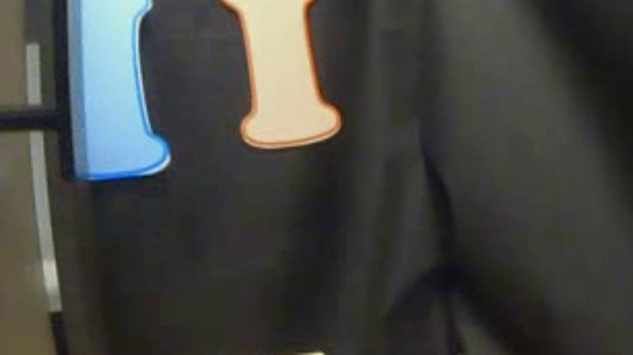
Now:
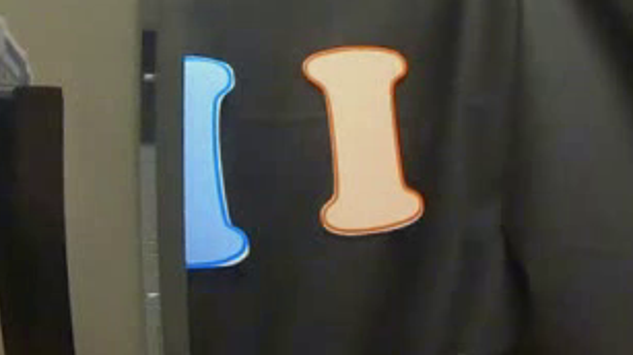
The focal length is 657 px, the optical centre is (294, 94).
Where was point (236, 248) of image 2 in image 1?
[157, 157]
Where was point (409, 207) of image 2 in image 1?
[326, 121]
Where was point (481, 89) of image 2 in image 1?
[394, 15]
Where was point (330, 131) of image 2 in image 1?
[246, 49]
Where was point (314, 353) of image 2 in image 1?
[242, 266]
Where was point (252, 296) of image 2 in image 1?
[172, 203]
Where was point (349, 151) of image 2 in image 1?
[265, 69]
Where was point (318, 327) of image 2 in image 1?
[244, 239]
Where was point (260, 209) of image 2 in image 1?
[178, 121]
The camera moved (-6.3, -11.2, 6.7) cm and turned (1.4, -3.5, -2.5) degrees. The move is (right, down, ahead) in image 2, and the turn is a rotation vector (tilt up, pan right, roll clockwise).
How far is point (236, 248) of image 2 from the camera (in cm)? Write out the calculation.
Match in image 1: (157, 157)
Lens distortion: too large to triangulate
Depth by eye ≈ 80.9 cm
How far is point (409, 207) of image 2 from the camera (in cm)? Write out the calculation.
Match in image 1: (326, 121)
Lens distortion: too large to triangulate
Depth by eye ≈ 97.5 cm
